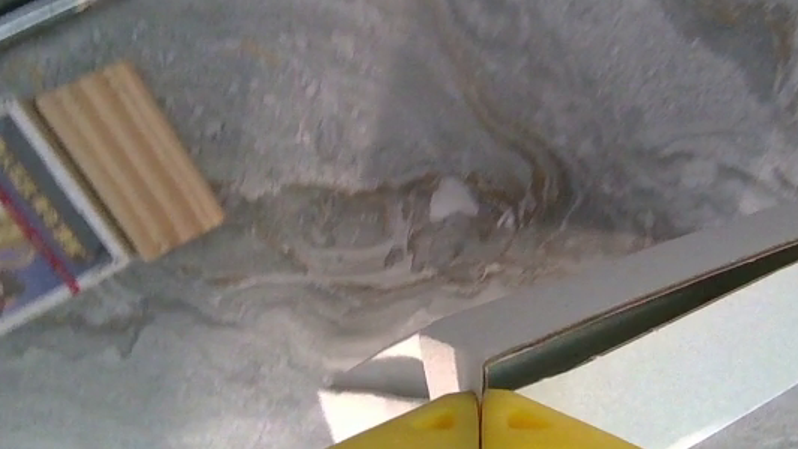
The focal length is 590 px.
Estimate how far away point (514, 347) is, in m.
0.102
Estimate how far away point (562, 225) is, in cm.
27.1
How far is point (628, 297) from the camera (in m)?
0.116
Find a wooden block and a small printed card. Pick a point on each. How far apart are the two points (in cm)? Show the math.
Wooden block: pixel (107, 120), depth ≈ 18.4 cm
Small printed card: pixel (50, 247), depth ≈ 17.9 cm
Gap in the image plane ≈ 4.3 cm
Depth gap = 18.4 − 17.9 = 0.5 cm
Total distance = √(gap in the image plane² + depth gap²) = √(4.3² + 0.5²) = 4.3 cm
